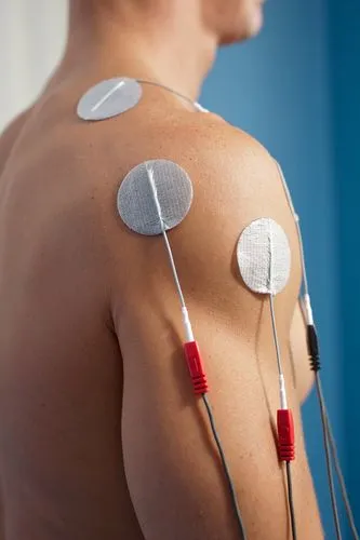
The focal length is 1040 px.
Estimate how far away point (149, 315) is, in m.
0.691
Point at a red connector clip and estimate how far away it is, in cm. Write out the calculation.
Position in the image: (196, 367)
Edge pixels: (189, 341), (202, 393)
Size in pixels = √((202 − 189)² + (393 − 341)²) = 54 px
True size ≈ 3.4 cm
Distance = focal length × true size / size in pixels = 1040 × 3.4 / 54 = 65.5 cm
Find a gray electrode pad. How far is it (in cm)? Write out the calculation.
Position in the image: (264, 256)
Edge pixels: (261, 218), (268, 294)
Size in pixels = √((268 − 261)² + (294 − 218)²) = 76 px
True size ≈ 5.1 cm
Distance = focal length × true size / size in pixels = 1040 × 5.1 / 76 = 69.8 cm
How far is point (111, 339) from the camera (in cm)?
72.7
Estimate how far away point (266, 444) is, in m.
0.675
